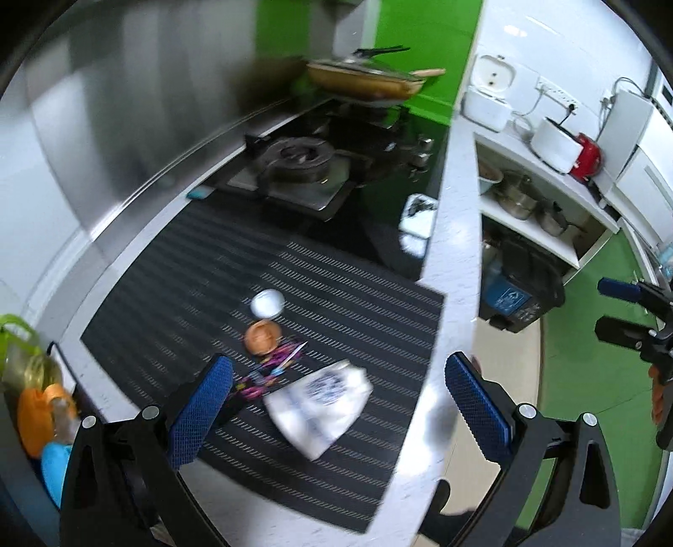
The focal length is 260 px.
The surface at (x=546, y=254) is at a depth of 1014 mm.
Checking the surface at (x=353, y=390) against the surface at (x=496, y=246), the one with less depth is the surface at (x=353, y=390).
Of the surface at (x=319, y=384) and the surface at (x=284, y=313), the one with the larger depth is the surface at (x=284, y=313).
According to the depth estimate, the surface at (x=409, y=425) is 226 mm from the camera.
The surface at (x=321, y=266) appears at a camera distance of 325 mm.
